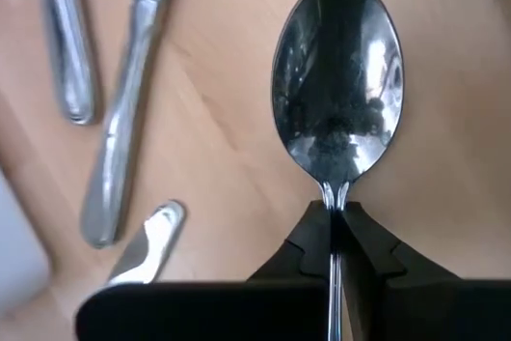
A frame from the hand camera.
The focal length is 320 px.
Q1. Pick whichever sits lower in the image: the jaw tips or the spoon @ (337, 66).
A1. the jaw tips

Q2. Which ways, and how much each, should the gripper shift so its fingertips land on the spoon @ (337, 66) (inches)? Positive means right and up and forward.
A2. [0.0, 2.0, 0.0]

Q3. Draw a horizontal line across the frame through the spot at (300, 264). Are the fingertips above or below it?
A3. above

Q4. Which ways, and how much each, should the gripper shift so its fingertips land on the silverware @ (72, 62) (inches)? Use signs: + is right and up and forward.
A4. [-4.1, 2.0, 1.5]

